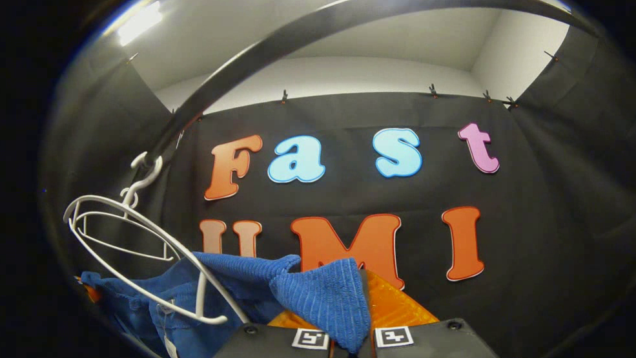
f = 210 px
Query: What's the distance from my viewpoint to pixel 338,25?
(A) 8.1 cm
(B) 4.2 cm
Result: (A) 8.1 cm
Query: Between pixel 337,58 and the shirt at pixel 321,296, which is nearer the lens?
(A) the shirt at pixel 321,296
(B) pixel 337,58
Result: (A) the shirt at pixel 321,296
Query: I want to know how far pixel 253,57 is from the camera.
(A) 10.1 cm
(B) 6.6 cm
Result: (A) 10.1 cm
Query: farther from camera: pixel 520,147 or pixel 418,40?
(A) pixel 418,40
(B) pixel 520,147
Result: (A) pixel 418,40
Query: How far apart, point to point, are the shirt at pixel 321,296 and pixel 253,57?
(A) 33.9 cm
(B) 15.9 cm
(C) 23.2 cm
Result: (B) 15.9 cm
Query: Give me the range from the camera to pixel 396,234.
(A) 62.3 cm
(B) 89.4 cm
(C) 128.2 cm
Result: (A) 62.3 cm
